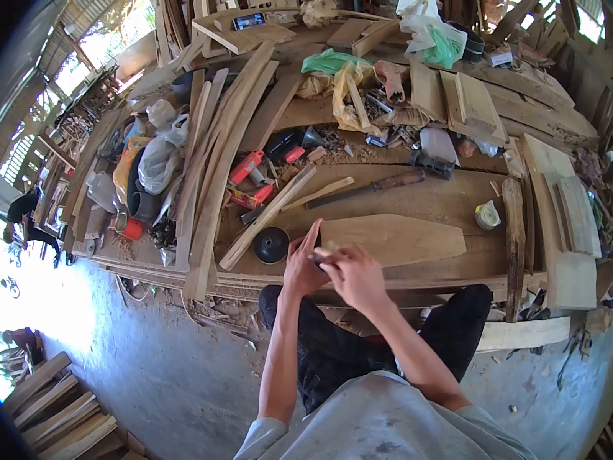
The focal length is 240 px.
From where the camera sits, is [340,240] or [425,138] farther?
[425,138]

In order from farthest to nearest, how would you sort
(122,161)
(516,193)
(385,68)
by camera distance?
(122,161) > (385,68) > (516,193)

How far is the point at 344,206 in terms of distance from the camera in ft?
1.863

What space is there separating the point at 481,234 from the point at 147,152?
3.266 feet

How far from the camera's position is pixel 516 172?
2.112 feet

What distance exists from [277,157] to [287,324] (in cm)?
43.2

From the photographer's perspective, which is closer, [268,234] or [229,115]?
[268,234]

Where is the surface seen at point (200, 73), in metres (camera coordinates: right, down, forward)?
(-0.415, -0.586, 0.684)

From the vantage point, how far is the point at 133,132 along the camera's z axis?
0.734 metres

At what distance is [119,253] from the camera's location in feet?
2.195

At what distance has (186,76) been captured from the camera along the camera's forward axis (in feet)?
2.851

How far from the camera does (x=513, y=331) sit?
0.797 meters

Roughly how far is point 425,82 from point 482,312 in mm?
684

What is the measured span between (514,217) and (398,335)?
0.427m

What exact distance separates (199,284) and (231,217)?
0.644 ft

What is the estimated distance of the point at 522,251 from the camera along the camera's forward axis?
39.1 centimetres

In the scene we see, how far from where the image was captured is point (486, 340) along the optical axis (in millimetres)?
844

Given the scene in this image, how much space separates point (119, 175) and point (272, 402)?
81.3cm

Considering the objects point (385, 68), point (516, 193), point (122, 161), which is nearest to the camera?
point (516, 193)

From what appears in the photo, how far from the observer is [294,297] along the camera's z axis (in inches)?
18.23

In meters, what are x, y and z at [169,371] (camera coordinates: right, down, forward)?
(-0.895, 0.883, 1.114)

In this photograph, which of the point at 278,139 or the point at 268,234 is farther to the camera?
the point at 278,139

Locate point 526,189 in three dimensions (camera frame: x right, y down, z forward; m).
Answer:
(0.661, -0.130, 0.475)
